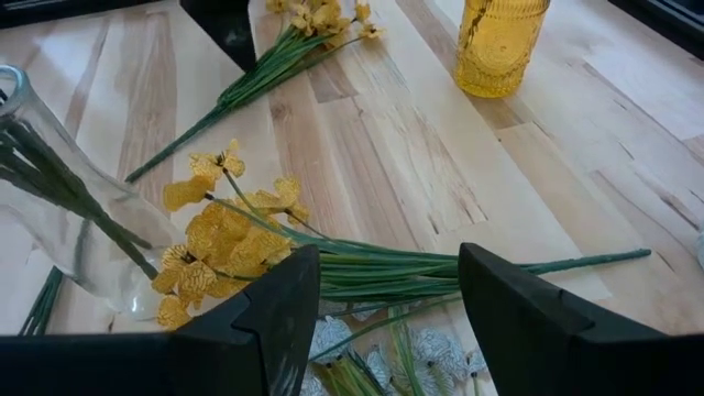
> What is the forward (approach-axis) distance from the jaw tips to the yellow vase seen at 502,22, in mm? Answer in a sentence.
Measured along the approach axis, the fingertips are short of the yellow vase seen at 502,22 by 219 millimeters.
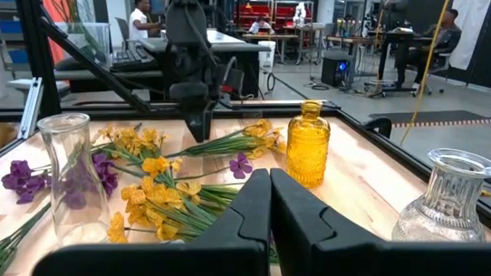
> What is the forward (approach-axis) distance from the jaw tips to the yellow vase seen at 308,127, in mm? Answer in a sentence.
Measured along the approach axis, the fingertips are short of the yellow vase seen at 308,127 by 325 millimeters.
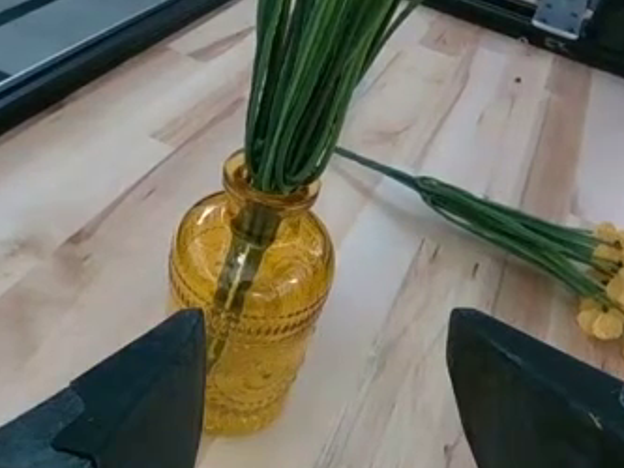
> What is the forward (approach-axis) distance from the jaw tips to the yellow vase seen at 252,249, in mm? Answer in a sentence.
Measured along the approach axis, the fingertips are short of the yellow vase seen at 252,249 by 100 millimeters.
